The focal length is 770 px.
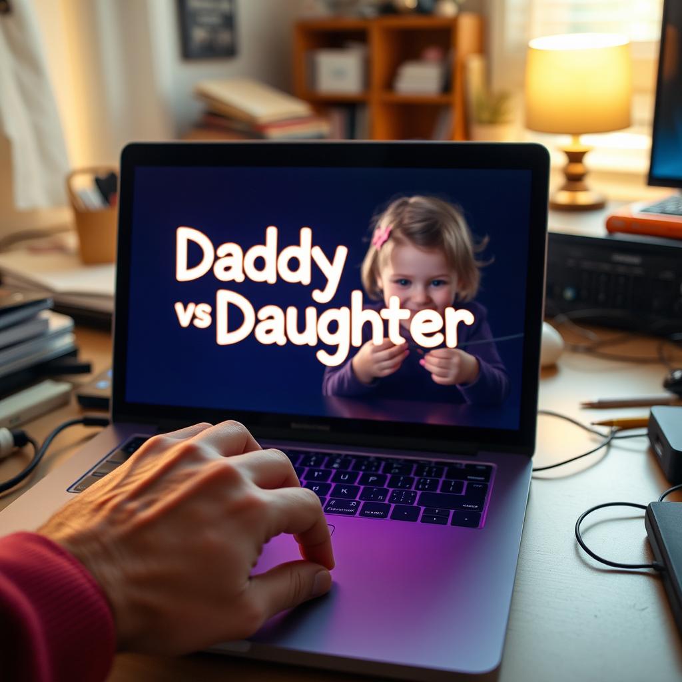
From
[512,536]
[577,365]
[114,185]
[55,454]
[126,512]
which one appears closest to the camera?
[126,512]

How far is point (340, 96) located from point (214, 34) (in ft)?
1.34

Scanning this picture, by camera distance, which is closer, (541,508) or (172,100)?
(541,508)

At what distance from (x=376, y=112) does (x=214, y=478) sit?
6.37 feet

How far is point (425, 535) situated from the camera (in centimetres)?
61

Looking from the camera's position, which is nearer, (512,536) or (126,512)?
(126,512)

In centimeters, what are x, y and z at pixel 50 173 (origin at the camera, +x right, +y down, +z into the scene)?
(-65, -38, 171)

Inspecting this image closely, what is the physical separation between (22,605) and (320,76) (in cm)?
213

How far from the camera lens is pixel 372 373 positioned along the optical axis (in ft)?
2.49

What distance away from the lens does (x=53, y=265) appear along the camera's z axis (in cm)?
142

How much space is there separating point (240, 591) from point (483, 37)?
2.08 metres

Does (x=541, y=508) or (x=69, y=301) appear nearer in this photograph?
(x=541, y=508)

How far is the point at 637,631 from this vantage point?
0.53m

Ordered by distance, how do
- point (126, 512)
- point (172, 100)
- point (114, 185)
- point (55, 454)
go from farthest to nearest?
point (172, 100) → point (114, 185) → point (55, 454) → point (126, 512)

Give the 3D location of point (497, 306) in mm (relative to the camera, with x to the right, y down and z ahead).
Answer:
(149, -33, 729)

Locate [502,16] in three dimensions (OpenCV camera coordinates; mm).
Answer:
(452, -906, 2141)

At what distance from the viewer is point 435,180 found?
0.74m

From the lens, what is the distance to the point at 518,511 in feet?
2.11

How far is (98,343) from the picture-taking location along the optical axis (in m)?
1.14

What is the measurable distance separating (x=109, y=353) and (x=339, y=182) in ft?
1.64

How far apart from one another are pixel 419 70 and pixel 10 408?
164 cm

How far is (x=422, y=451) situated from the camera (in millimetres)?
737

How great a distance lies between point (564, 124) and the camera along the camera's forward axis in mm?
1541
